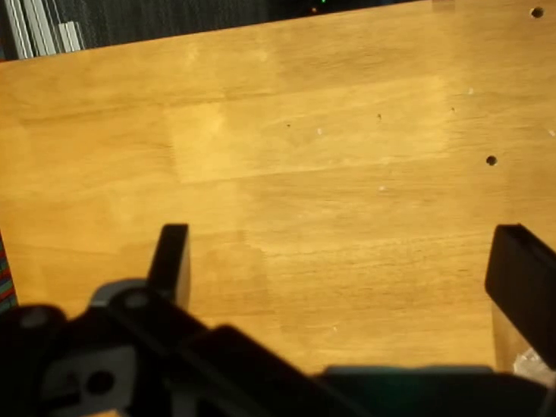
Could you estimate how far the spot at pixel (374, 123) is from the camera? Looks like 53.3 centimeters.
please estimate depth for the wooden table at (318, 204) Close to 56.1 centimeters.
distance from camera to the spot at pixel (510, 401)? The camera is 9.2 centimeters from the spot at pixel (510, 401).
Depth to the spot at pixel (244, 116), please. The spot at pixel (244, 116) sits about 54.8 centimeters away.
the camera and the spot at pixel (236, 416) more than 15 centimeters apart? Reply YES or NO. NO.
